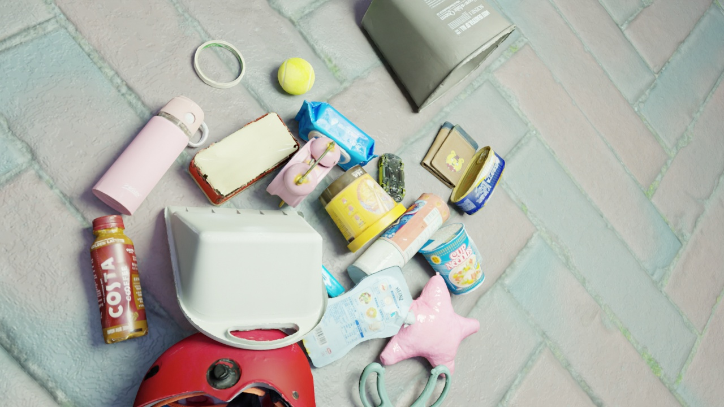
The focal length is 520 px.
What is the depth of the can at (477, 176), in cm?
103.8
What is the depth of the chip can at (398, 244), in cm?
93.0
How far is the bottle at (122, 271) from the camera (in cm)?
73.1
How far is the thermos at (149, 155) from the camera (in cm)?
79.6
